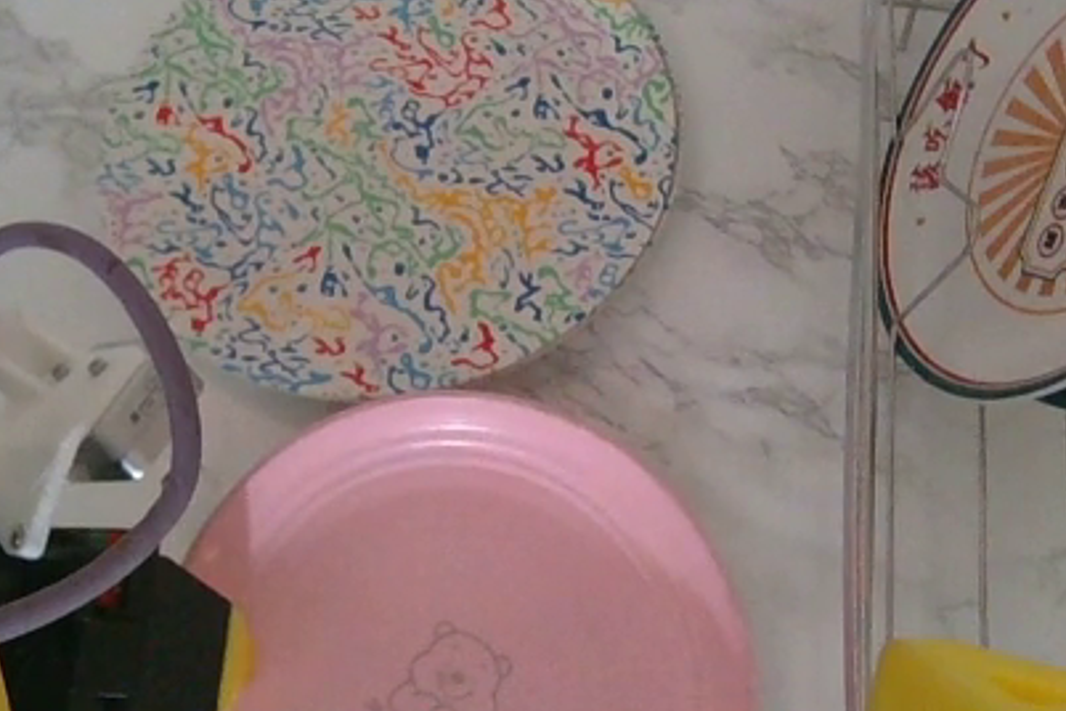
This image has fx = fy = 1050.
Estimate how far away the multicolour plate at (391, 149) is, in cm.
45.8
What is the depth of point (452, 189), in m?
0.448
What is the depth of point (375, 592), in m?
0.379
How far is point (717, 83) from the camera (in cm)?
47.6
